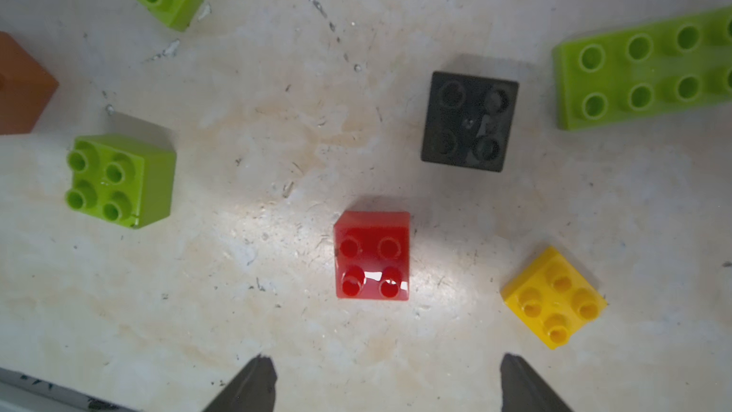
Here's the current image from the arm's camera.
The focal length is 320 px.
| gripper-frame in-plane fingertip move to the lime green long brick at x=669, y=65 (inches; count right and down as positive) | +4.0, -2.8 |
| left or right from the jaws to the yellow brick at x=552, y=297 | right |
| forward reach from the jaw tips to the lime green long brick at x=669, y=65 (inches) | 2.4 |
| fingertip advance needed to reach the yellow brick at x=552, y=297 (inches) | 1.7 |
